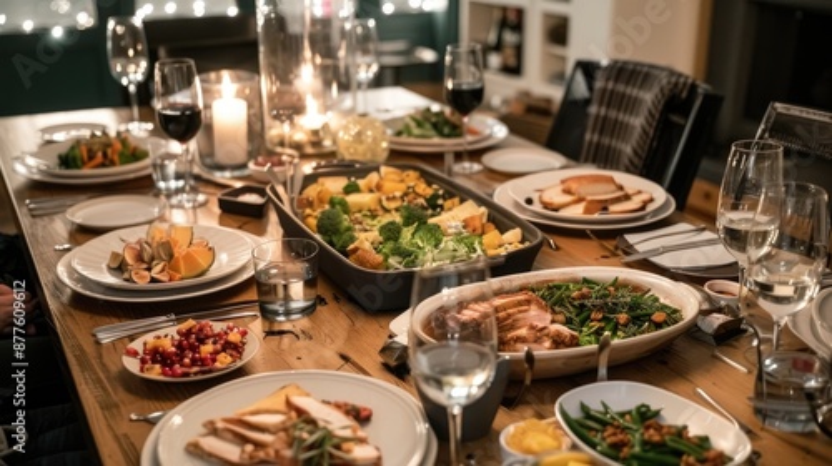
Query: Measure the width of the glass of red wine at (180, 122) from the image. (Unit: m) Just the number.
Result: 0.07
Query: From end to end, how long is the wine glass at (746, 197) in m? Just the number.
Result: 0.22
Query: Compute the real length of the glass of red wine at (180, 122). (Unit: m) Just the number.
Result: 0.23
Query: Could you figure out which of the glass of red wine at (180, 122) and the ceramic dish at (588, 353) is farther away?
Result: glass of red wine
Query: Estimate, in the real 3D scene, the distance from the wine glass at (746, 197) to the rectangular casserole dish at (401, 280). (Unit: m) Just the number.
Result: 0.44
